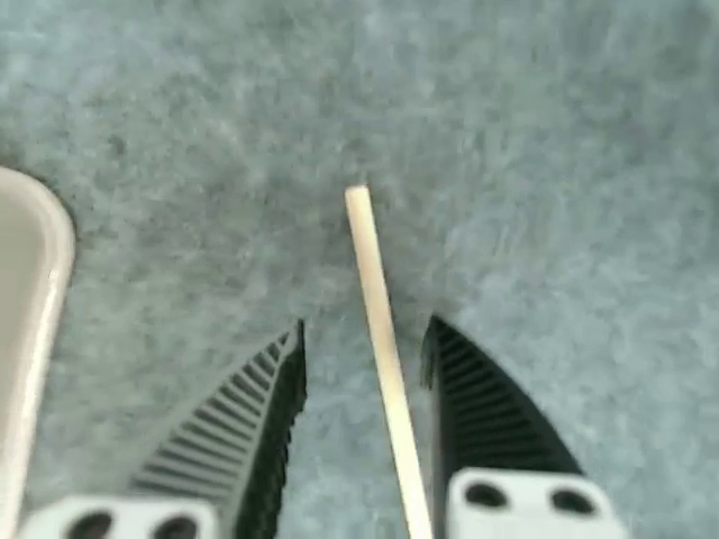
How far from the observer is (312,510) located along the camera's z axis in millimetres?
162

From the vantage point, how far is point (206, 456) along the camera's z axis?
87 millimetres

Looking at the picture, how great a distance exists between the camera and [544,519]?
0.236 feet

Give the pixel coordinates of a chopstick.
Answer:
(370, 258)

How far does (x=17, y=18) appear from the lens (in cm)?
14.4

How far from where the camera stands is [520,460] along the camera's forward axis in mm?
87

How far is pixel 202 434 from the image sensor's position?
0.092 m
